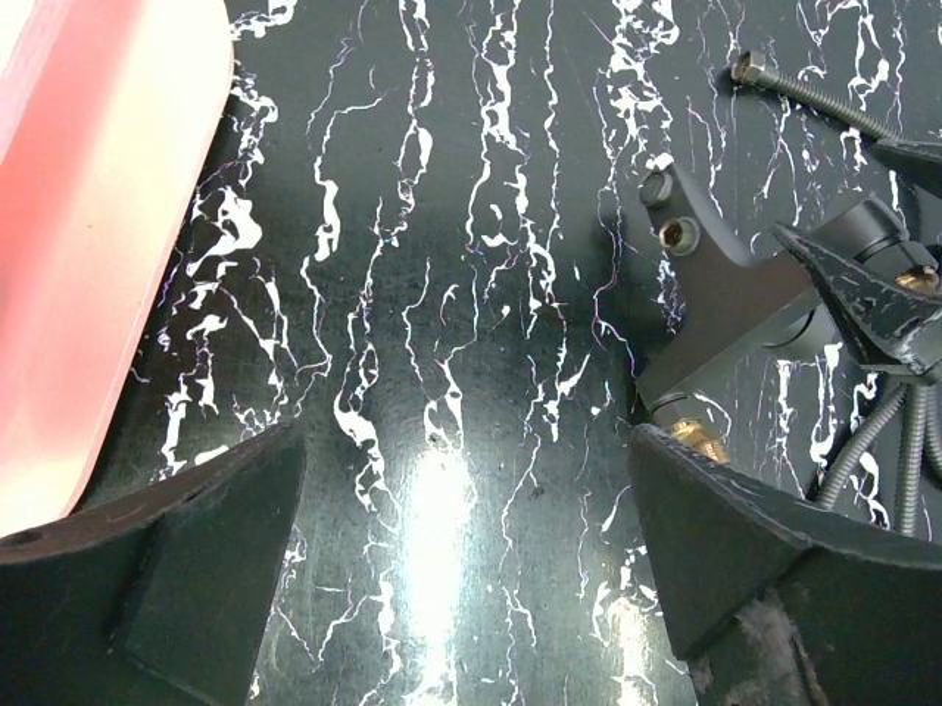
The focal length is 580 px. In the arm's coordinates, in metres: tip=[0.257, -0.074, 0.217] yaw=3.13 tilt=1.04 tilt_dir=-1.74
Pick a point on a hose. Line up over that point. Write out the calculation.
Hose: pixel (891, 400)
Spot straight below the gripper: (378, 441)
Error right in the picture ≈ 0.388 m
Error up in the picture ≈ 0.035 m
Picture right, in the arm's axes = (cos(yaw), sin(yaw)) = (cos(3.13), sin(3.13)) = (-1.000, 0.012)
Picture up, in the arm's axes = (-sin(yaw), cos(yaw)) = (-0.012, -1.000)
Move = error right · picture right + error up · picture up = 0.388 · (-1.000, 0.012) + 0.035 · (-0.012, -1.000) = (-0.388, -0.030) m
New position = tip + move = (0.257, -0.074) + (-0.388, -0.030) = (-0.131, -0.104) m
Length of the move = √((-0.388)² + (-0.030)²) = 0.389 m
Lined up already (within 0.02 m)? 0.389 ≥ 0.02, so no
